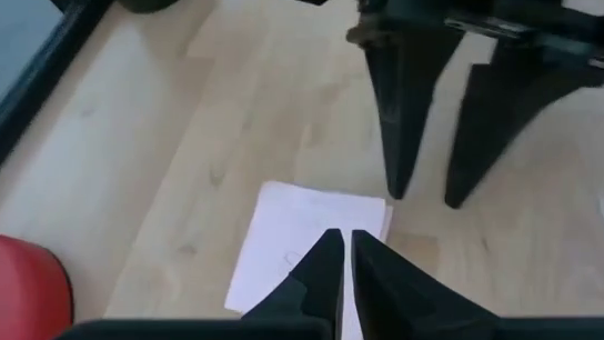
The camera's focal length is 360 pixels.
- In this image, which is closer: point (230, 55) or point (552, 3)?
- point (552, 3)
- Which has the larger depth value, point (160, 73) or point (549, 71)?
- point (160, 73)
- What's the camera depth reading for point (283, 159)? Roughly is fine.
- roughly 24cm
- point (426, 290) vs point (462, 153), which is further away
- point (462, 153)
